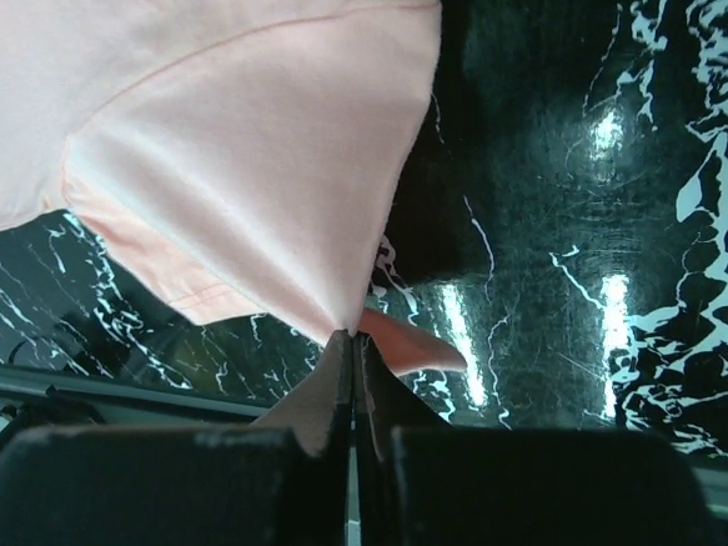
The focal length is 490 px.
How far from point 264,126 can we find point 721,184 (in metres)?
0.153

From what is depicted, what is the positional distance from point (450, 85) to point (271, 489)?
148mm

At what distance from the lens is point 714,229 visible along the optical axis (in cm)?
15.7

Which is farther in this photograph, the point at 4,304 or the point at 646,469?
the point at 4,304

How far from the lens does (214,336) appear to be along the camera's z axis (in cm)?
31.1

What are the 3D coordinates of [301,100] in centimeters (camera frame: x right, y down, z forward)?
(-2.2, -6.1, 17.4)

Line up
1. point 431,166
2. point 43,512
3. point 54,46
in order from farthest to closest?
point 54,46 > point 431,166 > point 43,512

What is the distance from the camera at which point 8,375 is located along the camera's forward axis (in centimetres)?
51.8

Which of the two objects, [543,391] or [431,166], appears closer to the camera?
[431,166]

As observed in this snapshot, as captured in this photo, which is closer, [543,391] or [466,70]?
[466,70]

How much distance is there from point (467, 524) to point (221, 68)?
0.615ft

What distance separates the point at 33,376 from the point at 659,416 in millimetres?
550

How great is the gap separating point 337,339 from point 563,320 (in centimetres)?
11.3

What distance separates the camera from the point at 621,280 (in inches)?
7.13

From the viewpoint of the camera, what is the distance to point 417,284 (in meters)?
0.219

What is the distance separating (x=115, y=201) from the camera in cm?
24.7

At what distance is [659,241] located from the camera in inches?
6.55

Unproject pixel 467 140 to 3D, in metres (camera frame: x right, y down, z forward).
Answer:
(0.035, -0.045, 0.167)

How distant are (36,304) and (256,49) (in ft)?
1.032

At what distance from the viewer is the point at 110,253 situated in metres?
0.282

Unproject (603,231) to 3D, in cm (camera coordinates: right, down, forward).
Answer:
(8.4, -1.4, 17.1)

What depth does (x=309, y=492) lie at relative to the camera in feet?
0.155

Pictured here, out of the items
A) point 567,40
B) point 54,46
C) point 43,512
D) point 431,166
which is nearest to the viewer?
point 43,512
